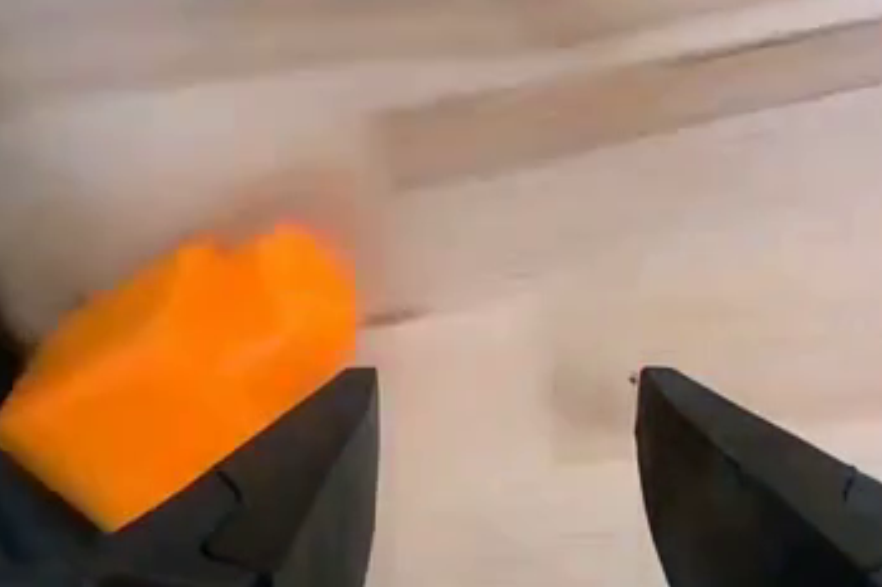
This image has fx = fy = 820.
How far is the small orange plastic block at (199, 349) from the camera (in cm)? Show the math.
Physical size ≈ 6.6 cm
Edges: (31, 471), (331, 254)
Size in the image = √((331 − 31)² + (471 − 254)²) = 370 px
Distance = focal length × physical size / size in the image = 820 × 6.6 / 370 = 14.6 cm
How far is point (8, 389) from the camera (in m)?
0.161
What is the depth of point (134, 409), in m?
0.136
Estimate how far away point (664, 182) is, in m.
0.152
